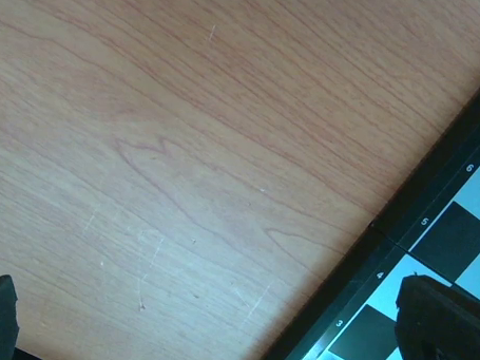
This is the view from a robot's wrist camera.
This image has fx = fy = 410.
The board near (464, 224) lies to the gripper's right.
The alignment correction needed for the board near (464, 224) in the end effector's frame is 123 mm to the right and 41 mm down.
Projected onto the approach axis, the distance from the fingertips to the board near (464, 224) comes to 91 mm.
